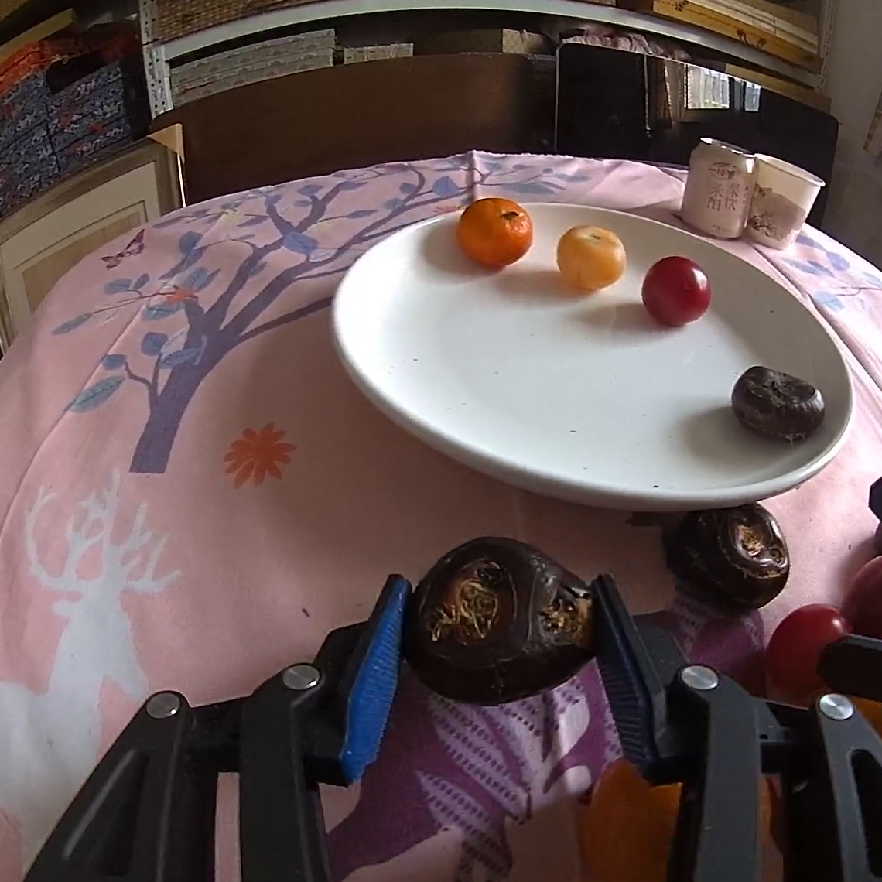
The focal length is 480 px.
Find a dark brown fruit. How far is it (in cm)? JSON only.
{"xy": [497, 623], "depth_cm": 10.4}
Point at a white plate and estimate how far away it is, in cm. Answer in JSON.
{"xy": [566, 395], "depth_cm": 20.1}
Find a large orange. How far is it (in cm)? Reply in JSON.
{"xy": [493, 228], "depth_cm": 24.9}
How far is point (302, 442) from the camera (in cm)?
18.7
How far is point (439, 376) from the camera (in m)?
0.204
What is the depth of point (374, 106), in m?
0.803
